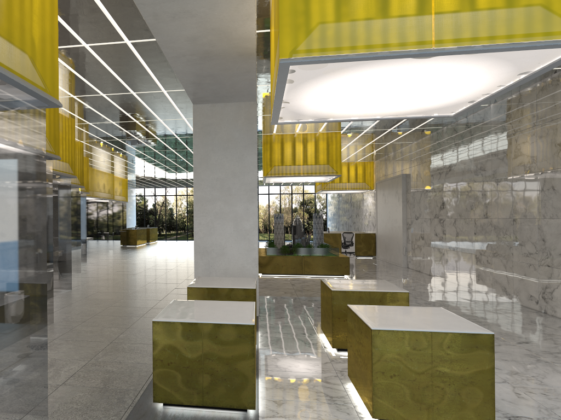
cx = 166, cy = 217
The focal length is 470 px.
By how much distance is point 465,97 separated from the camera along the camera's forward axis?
21.8 feet

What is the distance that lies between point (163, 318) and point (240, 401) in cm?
138

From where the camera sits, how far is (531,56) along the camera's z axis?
4948 mm

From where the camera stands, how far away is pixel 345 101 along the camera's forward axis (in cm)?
684

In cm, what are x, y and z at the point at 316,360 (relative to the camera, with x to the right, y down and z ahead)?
(254, 246, 799)

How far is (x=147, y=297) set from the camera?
47.6 ft

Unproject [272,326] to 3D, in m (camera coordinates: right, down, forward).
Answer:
(2.37, 2.46, 10.54)

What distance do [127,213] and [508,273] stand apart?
38.4 meters

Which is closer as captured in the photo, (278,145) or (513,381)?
(513,381)

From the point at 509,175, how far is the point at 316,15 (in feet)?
38.7

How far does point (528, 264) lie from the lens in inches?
492

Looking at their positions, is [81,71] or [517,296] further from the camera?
[517,296]

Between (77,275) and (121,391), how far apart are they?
14.0 meters

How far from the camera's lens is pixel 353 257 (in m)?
28.8

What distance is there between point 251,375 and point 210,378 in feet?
1.66

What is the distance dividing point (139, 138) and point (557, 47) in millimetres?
16361

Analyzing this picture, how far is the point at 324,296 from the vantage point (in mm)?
9390

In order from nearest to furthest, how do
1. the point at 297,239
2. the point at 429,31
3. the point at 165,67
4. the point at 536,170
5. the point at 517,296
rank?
the point at 429,31 → the point at 165,67 → the point at 536,170 → the point at 517,296 → the point at 297,239

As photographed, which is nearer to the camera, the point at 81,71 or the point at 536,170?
the point at 81,71

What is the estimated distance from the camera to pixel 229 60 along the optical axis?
8.66 m

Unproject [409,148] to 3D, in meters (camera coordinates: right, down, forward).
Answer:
(11.51, -3.26, 22.16)

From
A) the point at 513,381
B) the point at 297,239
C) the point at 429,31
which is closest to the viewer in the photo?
the point at 429,31

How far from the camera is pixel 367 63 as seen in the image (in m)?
5.15
